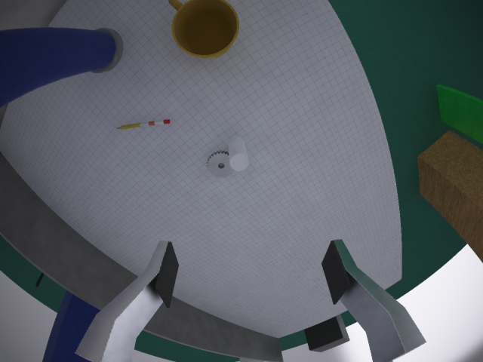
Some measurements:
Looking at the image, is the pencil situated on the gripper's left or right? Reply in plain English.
Left, as far as I can tell.
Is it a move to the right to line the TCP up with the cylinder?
no
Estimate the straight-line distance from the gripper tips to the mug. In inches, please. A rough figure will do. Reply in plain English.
Around 15 inches to the mug.
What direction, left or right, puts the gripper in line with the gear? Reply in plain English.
Left.
